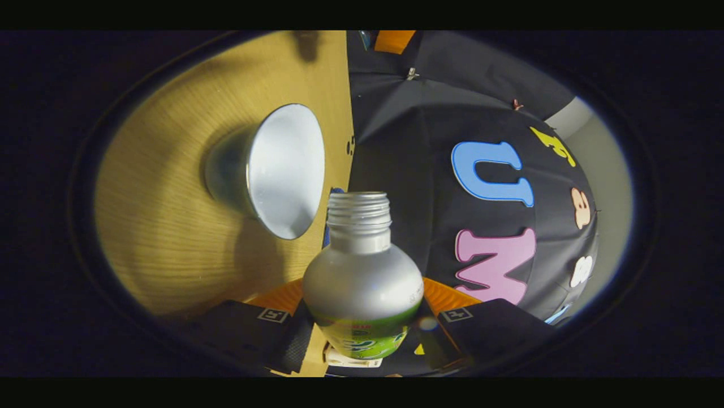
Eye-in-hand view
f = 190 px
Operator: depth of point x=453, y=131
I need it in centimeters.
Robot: about 47.9 cm
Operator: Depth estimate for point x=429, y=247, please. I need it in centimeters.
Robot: about 49.5 cm
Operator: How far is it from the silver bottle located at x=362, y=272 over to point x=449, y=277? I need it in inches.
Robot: about 19.8 in
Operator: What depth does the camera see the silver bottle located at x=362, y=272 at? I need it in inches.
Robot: about 3.0 in
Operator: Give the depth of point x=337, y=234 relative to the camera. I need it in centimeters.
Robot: about 8.4 cm
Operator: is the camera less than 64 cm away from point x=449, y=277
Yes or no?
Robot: yes
